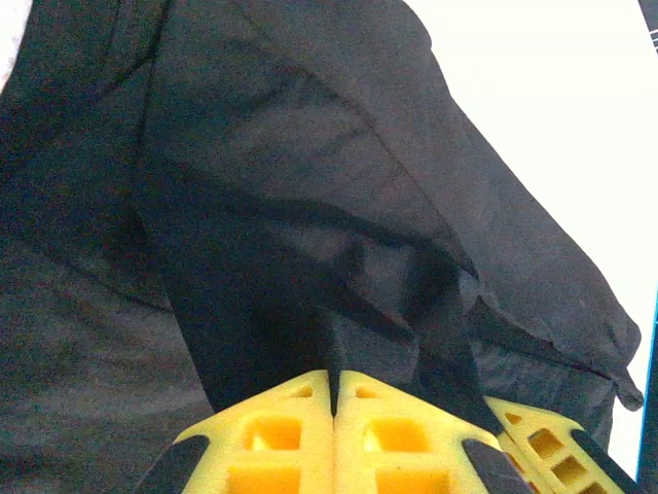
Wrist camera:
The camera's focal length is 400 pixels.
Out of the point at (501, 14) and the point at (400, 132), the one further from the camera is the point at (501, 14).
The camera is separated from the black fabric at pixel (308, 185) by 19cm.
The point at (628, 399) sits 56cm from the camera.
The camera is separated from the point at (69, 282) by 14cm.
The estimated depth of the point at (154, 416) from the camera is 16cm.
